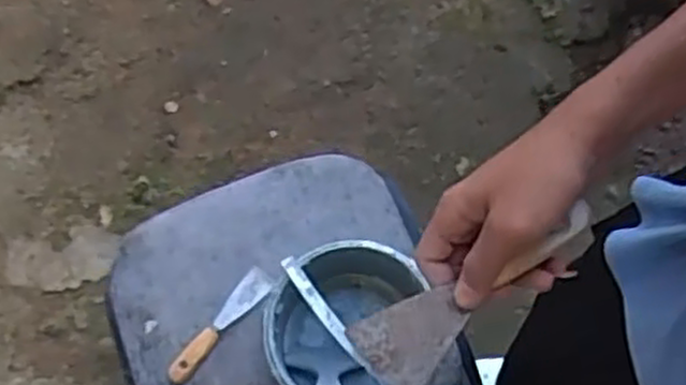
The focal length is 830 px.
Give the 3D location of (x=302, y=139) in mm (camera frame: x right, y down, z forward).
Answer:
(-78, -101, 1589)

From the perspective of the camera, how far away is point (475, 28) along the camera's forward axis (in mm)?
1622

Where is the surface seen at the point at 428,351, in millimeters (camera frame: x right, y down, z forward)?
(53, 98, 515)

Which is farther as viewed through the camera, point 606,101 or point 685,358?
point 685,358

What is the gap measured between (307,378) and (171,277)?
0.737ft

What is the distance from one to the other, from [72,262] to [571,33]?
1.04 meters

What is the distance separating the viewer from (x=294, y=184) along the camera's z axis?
109.0cm

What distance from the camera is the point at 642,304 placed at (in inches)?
22.68

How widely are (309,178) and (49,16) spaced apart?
85.7 cm

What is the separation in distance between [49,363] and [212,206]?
1.870 feet

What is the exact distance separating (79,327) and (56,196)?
0.25 m

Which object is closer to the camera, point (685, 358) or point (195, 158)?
point (685, 358)

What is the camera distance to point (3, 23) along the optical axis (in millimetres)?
1657

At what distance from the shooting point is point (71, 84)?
162.4 cm

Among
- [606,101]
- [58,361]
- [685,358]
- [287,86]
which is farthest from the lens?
[287,86]

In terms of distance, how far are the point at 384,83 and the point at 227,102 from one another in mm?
309

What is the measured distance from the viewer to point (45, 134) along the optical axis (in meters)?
1.58

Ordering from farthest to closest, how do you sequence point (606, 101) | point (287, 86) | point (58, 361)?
point (287, 86) → point (58, 361) → point (606, 101)

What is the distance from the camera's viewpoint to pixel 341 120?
5.195 ft

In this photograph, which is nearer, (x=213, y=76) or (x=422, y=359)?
(x=422, y=359)

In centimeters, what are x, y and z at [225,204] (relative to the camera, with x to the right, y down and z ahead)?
(-15.4, 1.5, 109.6)

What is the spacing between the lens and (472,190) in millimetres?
493

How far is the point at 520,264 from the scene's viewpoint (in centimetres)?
50.1
